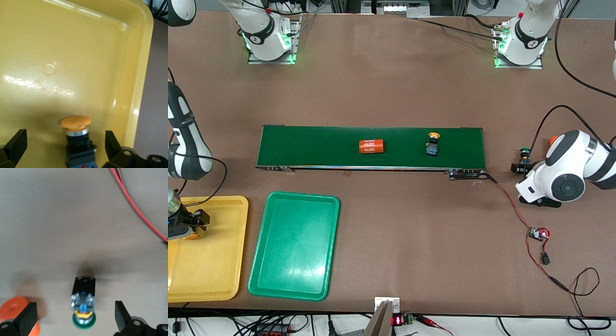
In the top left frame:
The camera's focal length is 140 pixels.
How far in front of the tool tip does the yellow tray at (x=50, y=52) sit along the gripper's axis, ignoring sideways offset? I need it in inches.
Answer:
around 1.8 inches
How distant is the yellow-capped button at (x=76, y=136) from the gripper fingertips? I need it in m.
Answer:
around 0.013 metres
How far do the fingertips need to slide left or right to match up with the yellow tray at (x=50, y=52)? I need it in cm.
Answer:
2.6 centimetres left
